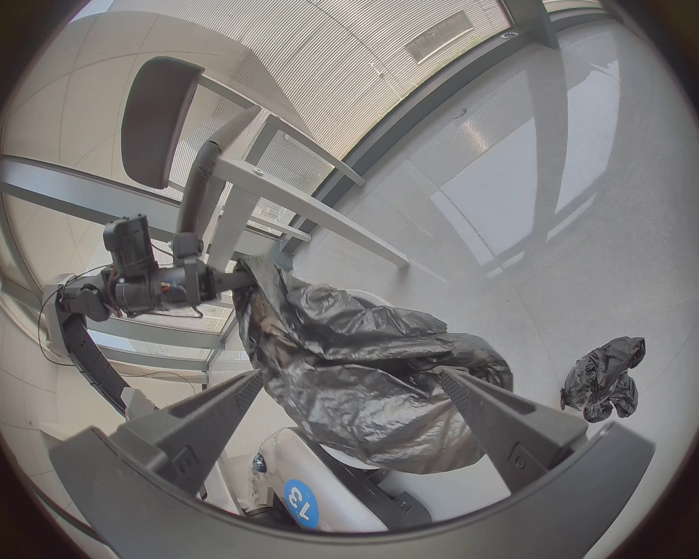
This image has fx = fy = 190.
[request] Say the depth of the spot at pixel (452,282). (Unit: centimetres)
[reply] 35.7 centimetres.
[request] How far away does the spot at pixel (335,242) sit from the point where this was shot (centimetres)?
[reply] 67.2 centimetres.
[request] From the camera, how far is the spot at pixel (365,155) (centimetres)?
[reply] 57.3 centimetres.
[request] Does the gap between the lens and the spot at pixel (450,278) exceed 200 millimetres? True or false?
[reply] True.
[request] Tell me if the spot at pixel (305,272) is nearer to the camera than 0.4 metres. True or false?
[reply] False.
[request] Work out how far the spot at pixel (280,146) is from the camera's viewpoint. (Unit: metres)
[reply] 0.511 metres.
